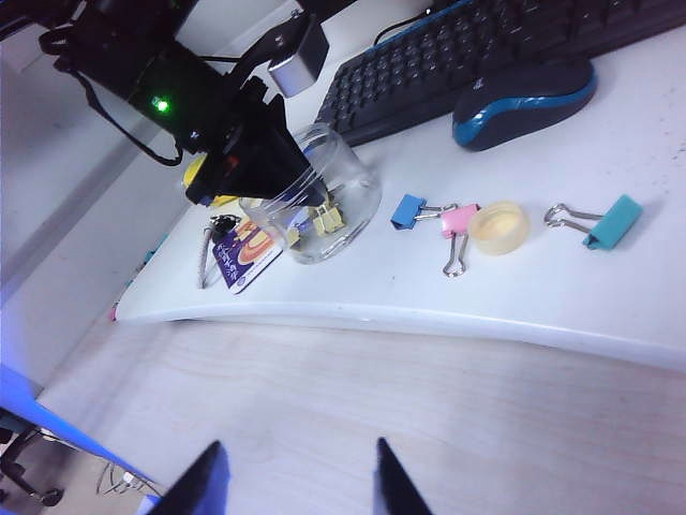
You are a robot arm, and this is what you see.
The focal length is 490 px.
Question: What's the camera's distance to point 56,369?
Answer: Roughly 79.4cm.

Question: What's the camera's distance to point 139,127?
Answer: Roughly 91.2cm.

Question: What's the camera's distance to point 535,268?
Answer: Roughly 25.5cm.

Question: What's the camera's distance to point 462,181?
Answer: Roughly 34.4cm.

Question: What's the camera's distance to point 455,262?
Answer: Roughly 29.4cm.

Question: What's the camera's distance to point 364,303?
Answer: Roughly 32.7cm.

